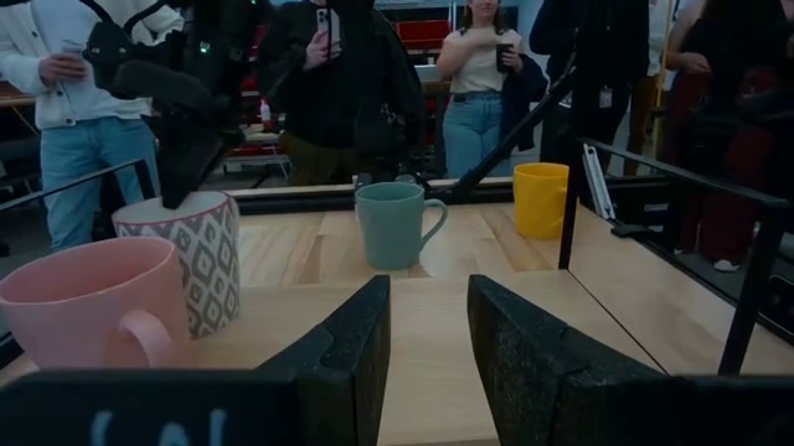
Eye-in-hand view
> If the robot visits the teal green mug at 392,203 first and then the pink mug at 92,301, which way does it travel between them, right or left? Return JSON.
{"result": "left"}
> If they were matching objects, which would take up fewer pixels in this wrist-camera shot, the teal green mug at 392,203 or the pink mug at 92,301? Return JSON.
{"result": "the teal green mug"}
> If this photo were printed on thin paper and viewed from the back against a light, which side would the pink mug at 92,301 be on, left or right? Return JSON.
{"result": "right"}
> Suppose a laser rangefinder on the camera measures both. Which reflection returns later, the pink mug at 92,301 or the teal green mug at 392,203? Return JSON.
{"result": "the teal green mug"}
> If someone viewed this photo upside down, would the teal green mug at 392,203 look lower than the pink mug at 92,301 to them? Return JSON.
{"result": "yes"}
